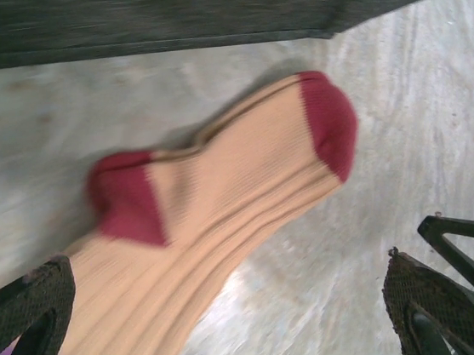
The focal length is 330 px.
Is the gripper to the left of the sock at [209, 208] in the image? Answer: no
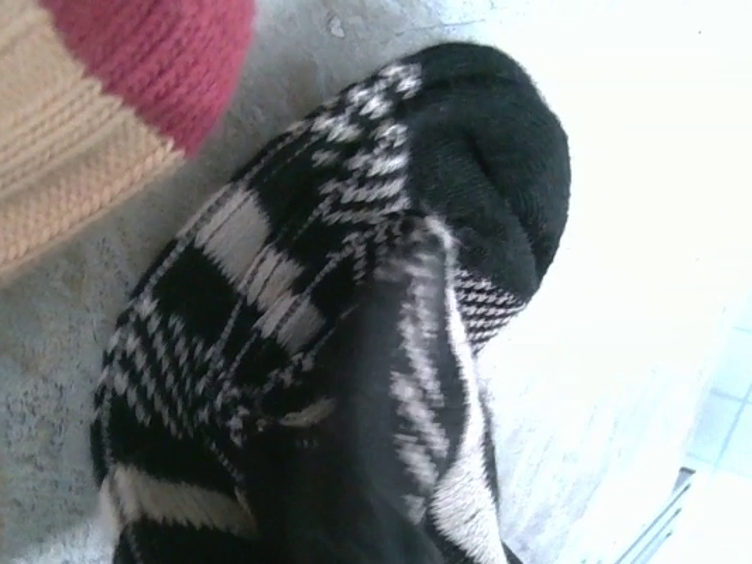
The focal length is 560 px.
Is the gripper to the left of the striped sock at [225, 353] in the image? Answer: no
